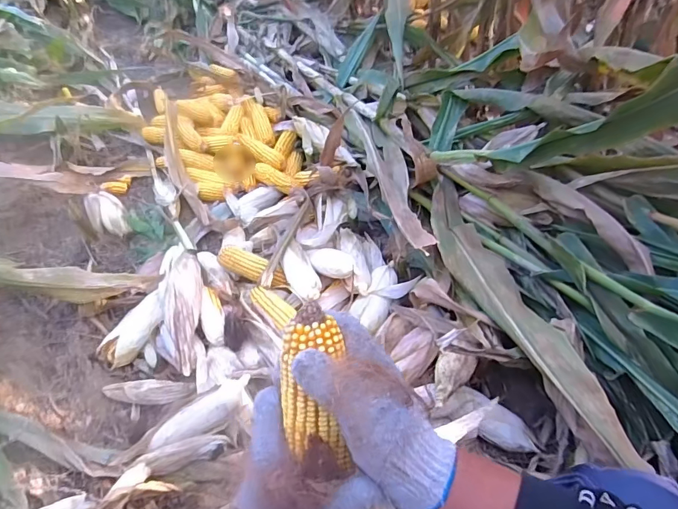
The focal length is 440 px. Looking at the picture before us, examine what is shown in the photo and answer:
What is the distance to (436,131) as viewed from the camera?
1109mm

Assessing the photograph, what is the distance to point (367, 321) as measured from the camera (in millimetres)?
933

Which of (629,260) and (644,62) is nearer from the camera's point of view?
(644,62)

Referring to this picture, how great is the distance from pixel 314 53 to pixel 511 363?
4.560 ft

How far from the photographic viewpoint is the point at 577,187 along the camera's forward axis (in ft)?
2.788

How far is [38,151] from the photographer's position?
1.481m

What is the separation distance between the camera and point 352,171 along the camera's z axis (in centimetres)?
126.0

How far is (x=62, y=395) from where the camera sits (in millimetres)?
936

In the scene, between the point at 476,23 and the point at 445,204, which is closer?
the point at 445,204

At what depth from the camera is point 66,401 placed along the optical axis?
93.1cm

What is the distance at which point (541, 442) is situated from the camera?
0.804 metres

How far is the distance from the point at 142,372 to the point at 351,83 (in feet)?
3.421

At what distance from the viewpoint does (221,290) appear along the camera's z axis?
1024 millimetres

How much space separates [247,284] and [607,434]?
78.4 centimetres

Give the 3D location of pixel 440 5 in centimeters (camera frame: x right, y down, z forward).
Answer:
(33.2, -81.4, 140.5)

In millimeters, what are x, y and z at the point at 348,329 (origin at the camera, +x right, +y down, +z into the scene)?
(8, 60, 352)

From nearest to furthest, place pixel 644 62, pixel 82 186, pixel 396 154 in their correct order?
pixel 644 62, pixel 396 154, pixel 82 186

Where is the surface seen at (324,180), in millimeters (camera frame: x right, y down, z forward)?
(-38, -198, 1157)

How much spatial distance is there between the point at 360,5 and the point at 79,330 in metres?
1.648

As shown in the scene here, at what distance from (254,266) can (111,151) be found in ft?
2.702

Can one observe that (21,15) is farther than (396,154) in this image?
Yes

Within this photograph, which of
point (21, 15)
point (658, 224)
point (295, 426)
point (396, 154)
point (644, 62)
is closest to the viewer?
point (295, 426)

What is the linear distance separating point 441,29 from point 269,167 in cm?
77.2
